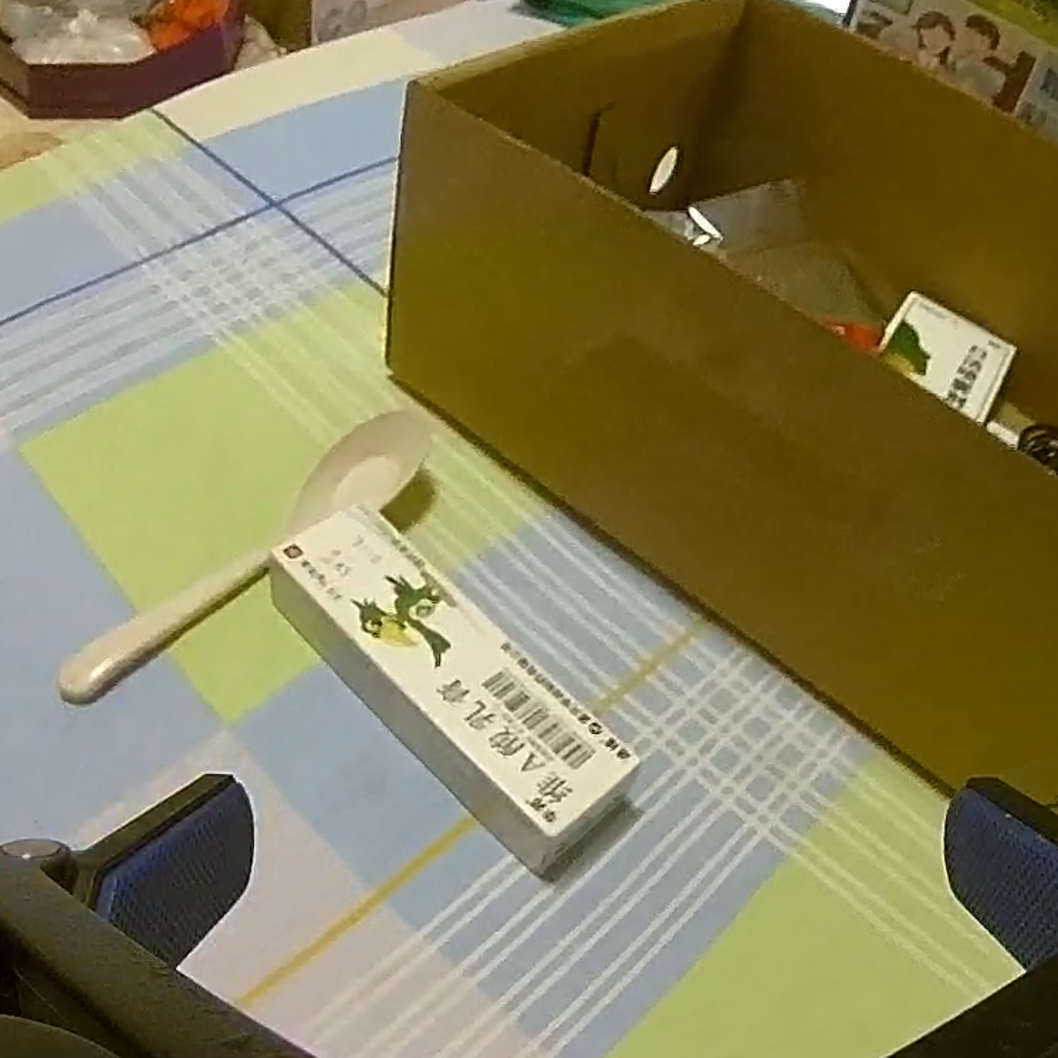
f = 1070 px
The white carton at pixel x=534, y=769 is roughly 4.4 centimeters across.
